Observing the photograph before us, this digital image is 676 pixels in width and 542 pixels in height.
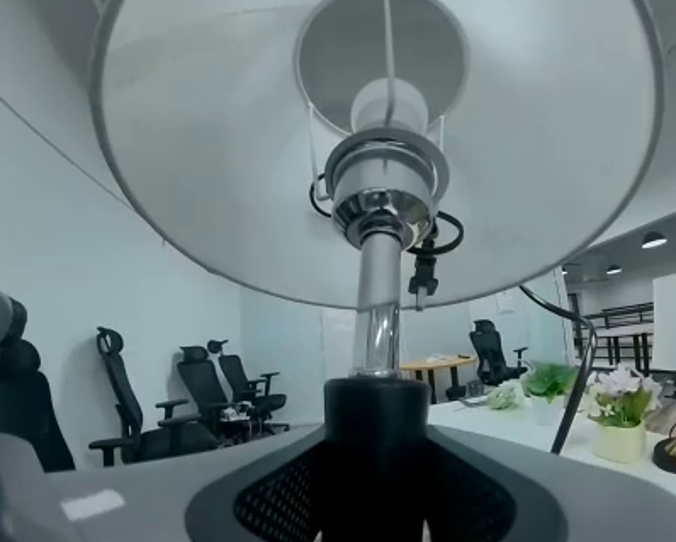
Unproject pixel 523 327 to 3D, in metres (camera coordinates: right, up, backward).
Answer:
(2.904, -0.831, -3.302)

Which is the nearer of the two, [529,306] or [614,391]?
[614,391]

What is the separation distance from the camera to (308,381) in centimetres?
304.8

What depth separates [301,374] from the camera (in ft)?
10.08

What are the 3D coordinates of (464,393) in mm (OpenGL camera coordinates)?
(1479, -1448, -2578)

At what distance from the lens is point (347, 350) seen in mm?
3168

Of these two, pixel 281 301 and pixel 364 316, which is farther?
pixel 281 301

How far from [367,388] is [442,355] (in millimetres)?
3099

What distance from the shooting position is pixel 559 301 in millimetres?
3483

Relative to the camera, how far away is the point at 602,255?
10.665 ft

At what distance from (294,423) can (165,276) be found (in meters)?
2.22

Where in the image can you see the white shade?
(386, 80)

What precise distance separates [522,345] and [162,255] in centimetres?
482.4

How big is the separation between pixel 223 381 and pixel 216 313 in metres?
0.80

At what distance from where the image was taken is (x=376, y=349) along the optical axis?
85mm

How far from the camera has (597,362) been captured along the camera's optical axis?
274.7 cm

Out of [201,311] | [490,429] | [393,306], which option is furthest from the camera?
[201,311]

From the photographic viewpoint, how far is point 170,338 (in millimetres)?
2187
